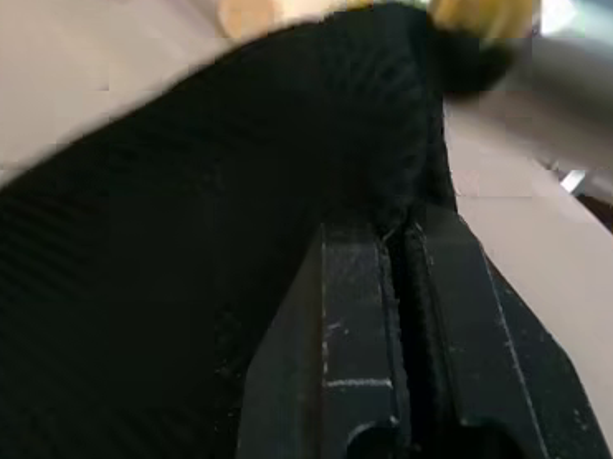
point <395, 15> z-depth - 97 mm
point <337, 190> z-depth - 92 mm
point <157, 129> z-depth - 124 mm
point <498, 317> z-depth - 68 mm
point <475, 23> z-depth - 97 mm
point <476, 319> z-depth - 68 mm
